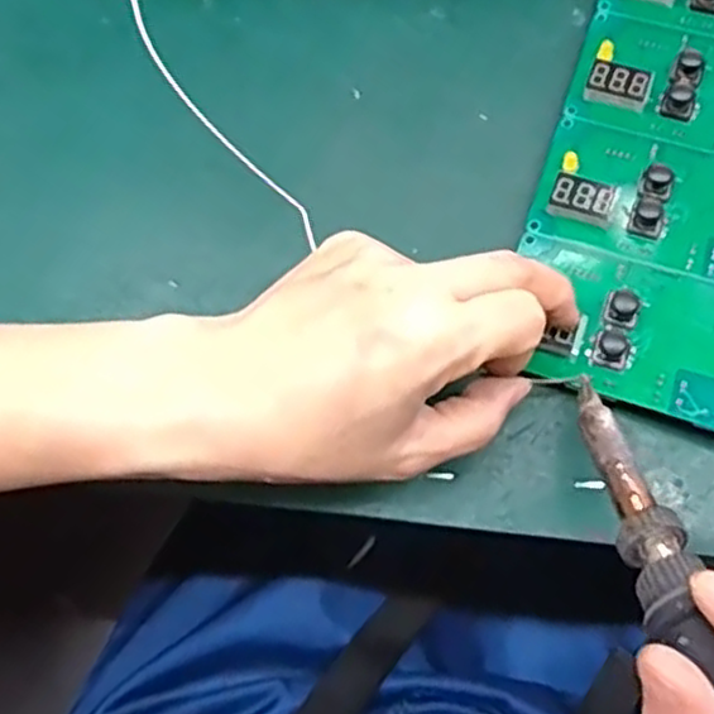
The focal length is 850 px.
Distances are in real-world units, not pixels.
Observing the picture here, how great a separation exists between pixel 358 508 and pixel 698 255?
0.481ft

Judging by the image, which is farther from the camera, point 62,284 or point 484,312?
point 62,284

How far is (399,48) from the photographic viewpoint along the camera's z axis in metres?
0.33

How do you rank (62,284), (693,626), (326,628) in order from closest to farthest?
(693,626) → (62,284) → (326,628)

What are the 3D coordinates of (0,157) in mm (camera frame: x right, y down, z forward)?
(-131, -76, 331)

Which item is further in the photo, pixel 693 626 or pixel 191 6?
pixel 191 6

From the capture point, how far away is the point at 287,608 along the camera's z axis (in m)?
0.45

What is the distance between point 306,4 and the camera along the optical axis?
33.6 centimetres

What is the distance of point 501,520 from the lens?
0.949 ft

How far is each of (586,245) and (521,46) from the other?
0.09 m

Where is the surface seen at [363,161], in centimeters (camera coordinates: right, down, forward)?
(0.3, -7.6, 32.4)

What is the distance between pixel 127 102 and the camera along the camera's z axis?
1.090ft

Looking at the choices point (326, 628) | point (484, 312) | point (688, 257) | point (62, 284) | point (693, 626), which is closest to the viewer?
point (693, 626)

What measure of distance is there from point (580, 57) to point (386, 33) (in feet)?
0.26

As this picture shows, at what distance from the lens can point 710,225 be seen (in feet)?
0.95

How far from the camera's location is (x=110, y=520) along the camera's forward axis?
1.11m

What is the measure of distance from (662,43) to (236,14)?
0.17 meters

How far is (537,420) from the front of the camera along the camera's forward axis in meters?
0.30

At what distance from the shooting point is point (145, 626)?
1.603ft

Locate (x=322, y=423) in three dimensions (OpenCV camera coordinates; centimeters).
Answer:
(-0.8, 1.7, 23.7)

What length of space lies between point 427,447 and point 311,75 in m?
0.16

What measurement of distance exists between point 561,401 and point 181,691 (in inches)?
9.92

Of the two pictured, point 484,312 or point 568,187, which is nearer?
point 484,312
